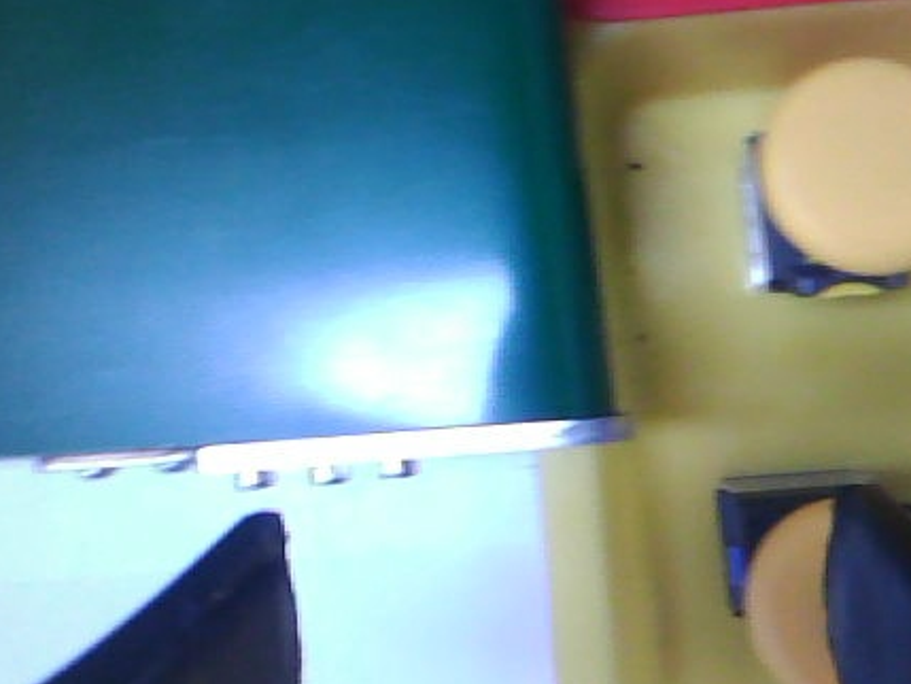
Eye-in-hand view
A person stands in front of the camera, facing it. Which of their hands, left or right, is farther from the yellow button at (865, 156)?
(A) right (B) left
(A)

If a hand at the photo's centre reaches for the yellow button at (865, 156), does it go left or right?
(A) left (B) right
(B)

